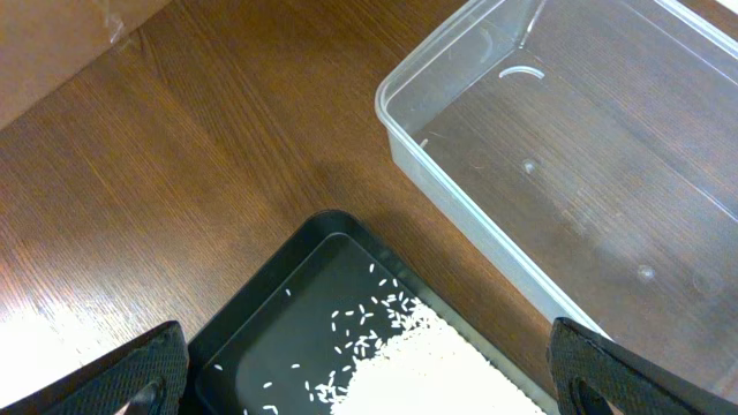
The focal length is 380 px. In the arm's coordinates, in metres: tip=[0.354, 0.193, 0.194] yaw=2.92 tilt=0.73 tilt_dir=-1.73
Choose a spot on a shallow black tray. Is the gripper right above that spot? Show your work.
Shallow black tray: at (268, 333)
Going straight down, the gripper lands at: (383, 320)
Error right in the image ≈ -0.090 m
Error up in the image ≈ -0.011 m
Image right, in the arm's axes = (cos(yaw), sin(yaw)) = (cos(2.92), sin(2.92)) = (-0.976, 0.220)
Image up, in the arm's axes = (-sin(yaw), cos(yaw)) = (-0.220, -0.976)
Move = error right × image right + error up × image up = -0.090 × (-0.976, 0.220) + (-0.011) × (-0.220, -0.976) = (0.090, -0.009) m
Target = tip + move = (0.354, 0.193) + (0.090, -0.009) = (0.444, 0.184) m
Distance to move = √(0.090² + (-0.009)²) = 0.090 m
Lined up (within 0.02 m)? 0.090 ≥ 0.02, so no
